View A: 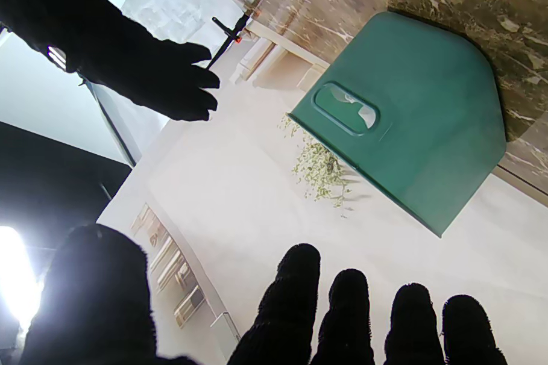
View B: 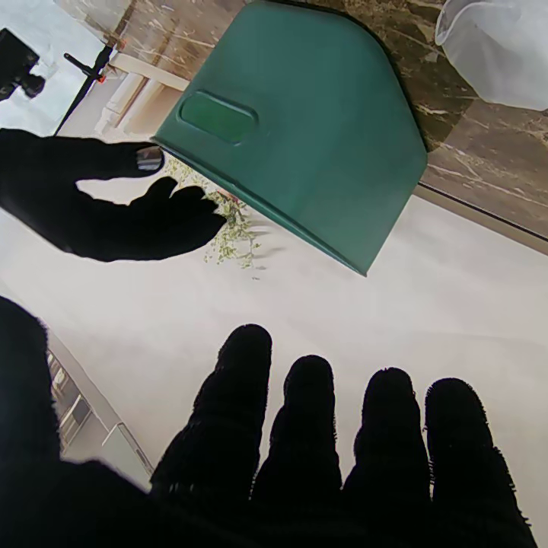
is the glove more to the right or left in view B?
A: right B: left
B

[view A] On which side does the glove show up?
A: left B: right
A

